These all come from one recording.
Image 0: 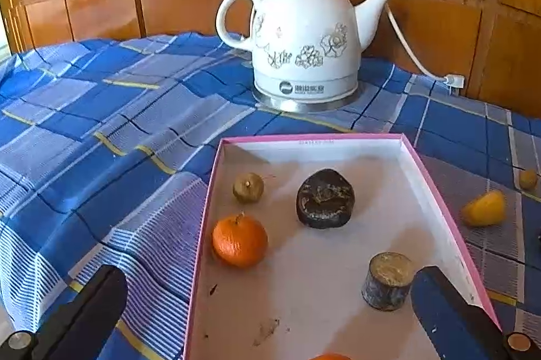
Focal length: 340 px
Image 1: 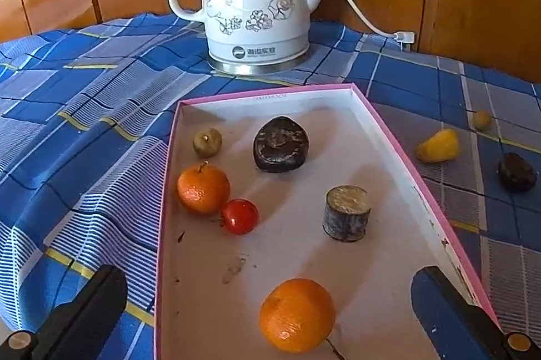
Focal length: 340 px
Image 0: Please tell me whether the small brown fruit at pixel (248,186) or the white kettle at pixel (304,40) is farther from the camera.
the white kettle
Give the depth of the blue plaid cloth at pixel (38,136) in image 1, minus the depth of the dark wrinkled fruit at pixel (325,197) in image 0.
75 mm
